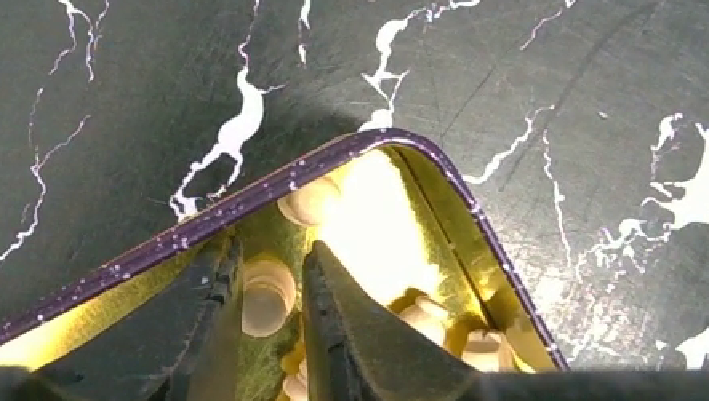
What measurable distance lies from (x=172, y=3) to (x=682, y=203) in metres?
0.143

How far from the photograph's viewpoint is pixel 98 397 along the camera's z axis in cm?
6.4

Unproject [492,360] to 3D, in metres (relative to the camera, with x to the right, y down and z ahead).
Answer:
(0.032, 0.037, 0.168)

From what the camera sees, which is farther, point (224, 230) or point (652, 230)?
point (652, 230)

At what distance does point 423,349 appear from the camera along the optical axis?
0.089 m

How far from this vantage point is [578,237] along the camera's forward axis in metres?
0.189

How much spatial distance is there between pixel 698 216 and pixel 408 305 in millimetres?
82

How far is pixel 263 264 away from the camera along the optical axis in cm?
16.7

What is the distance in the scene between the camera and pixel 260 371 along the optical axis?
0.176m

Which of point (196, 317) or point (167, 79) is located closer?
point (196, 317)

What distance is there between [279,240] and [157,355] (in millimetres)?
90

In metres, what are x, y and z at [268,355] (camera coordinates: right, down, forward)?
(-0.022, 0.039, 0.176)

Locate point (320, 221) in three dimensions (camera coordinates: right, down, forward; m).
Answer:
(-0.008, 0.005, 0.162)

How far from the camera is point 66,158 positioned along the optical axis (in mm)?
171

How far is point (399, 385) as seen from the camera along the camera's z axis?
0.074 meters

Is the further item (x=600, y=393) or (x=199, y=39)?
(x=199, y=39)

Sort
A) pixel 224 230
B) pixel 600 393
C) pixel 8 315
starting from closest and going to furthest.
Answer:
pixel 600 393 < pixel 224 230 < pixel 8 315

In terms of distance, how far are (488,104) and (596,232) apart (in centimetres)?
4.4

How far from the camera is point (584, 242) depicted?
19.0cm

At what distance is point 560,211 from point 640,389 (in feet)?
0.519

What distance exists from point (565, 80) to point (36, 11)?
0.138 m

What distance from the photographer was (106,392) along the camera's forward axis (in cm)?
6.7

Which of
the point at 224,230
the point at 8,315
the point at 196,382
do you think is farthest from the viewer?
the point at 8,315
